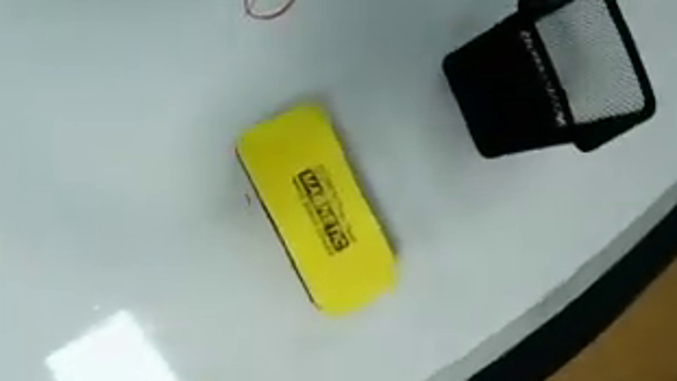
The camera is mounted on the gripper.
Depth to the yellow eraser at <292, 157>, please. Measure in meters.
around 0.236 m
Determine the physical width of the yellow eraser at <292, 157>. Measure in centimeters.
around 4.9 cm
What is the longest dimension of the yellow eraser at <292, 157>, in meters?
around 0.110 m
